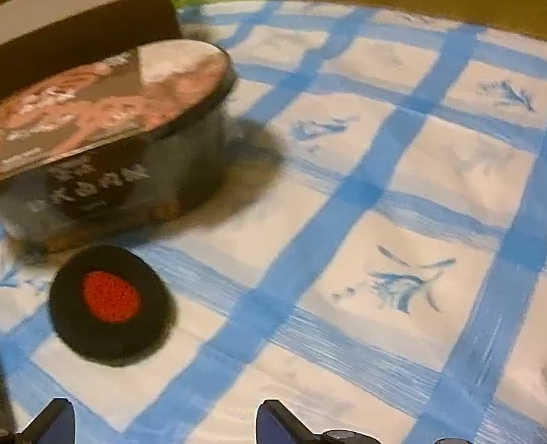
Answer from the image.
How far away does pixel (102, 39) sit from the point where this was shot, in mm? ~392mm
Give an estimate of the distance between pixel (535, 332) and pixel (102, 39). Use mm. ~370mm
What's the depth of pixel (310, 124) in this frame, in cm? ~40cm
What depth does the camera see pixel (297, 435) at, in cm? ~10cm
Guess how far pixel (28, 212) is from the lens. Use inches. ~12in
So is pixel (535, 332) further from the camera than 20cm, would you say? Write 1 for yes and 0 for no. 1
